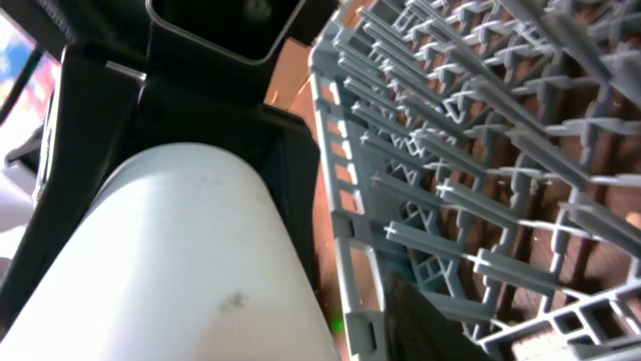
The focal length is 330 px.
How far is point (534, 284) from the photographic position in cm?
19.5

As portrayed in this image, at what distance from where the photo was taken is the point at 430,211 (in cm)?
30.9

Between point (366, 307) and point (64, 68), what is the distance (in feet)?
0.785

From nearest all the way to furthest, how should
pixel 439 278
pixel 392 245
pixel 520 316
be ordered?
pixel 520 316 → pixel 439 278 → pixel 392 245

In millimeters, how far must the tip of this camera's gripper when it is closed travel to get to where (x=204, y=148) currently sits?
60

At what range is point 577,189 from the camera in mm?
213

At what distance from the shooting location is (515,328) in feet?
0.714

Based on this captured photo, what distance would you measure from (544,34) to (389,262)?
224mm

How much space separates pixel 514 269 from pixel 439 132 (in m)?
0.177

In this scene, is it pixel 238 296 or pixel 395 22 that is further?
pixel 395 22

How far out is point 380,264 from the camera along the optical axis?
0.290 m

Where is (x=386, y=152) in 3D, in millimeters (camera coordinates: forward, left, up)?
(337, -71, 27)

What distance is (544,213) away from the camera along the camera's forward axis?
0.776 ft

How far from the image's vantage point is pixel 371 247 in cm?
29.6

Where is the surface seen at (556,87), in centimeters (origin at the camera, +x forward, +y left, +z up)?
(24.9, -18.5, 7.1)

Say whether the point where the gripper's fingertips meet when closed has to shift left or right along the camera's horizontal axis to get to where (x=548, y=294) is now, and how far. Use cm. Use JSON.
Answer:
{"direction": "right", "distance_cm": 14.6}

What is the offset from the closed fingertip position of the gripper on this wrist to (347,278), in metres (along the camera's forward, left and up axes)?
(0.162, -0.023, -0.043)

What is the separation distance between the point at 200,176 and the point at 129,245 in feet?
0.093

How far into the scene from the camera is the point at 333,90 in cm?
46.1

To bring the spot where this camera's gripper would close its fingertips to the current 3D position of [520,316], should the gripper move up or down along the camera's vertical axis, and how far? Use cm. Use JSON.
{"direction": "down", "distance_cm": 6.3}

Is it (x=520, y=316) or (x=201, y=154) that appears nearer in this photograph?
(x=201, y=154)

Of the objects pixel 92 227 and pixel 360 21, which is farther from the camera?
pixel 360 21

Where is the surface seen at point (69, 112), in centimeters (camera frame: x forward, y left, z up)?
(8.9, 6.9, 1.8)

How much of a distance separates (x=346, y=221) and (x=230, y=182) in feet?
0.725

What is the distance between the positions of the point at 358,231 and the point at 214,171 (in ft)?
0.728

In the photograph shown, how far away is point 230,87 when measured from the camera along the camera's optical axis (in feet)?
0.394

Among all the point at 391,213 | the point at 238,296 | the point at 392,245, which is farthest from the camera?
the point at 391,213
